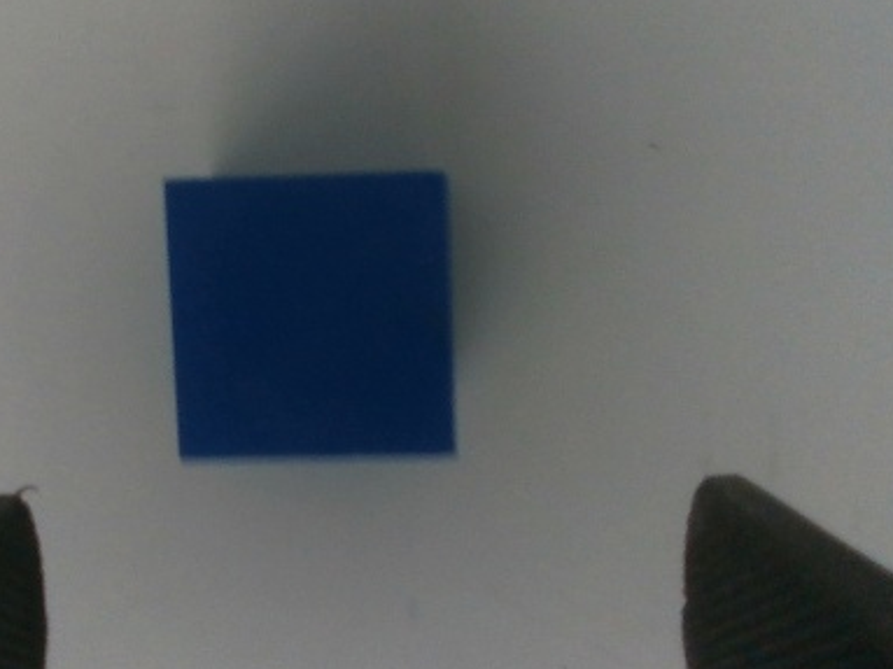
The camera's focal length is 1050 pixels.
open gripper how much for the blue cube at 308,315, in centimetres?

approximately 5.1 centimetres

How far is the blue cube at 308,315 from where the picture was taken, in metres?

approximately 0.187 metres

